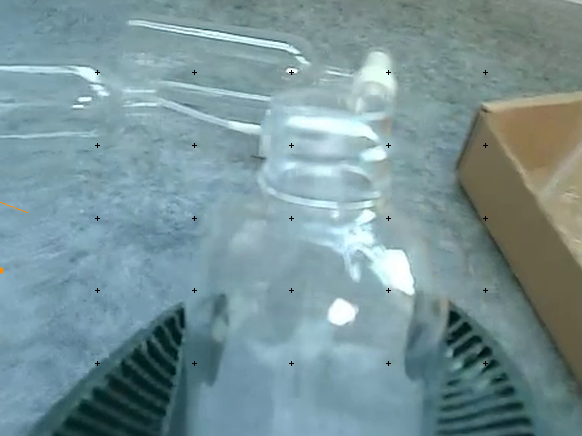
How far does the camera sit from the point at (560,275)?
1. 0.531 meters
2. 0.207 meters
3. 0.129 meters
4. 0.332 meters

2

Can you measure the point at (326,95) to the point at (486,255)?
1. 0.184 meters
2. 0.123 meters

2

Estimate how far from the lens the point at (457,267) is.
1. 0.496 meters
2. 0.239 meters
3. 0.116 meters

2

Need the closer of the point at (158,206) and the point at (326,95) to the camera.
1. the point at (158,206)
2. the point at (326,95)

1

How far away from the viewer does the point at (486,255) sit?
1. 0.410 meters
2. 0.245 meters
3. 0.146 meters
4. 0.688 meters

2

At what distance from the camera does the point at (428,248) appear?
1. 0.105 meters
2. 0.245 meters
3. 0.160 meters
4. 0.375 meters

2

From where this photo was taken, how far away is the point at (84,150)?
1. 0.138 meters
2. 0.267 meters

2

